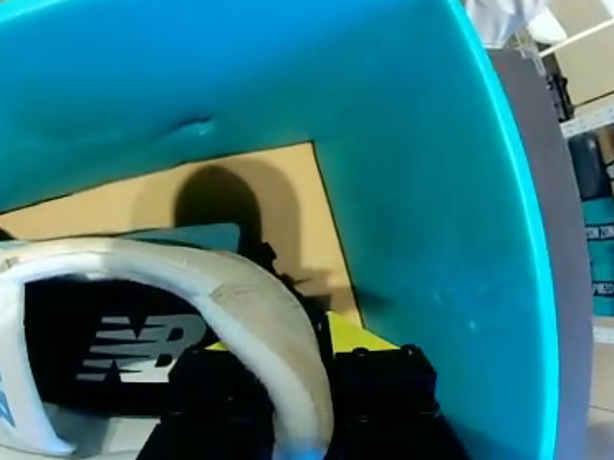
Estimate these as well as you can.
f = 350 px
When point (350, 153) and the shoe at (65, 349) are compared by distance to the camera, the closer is the shoe at (65, 349).
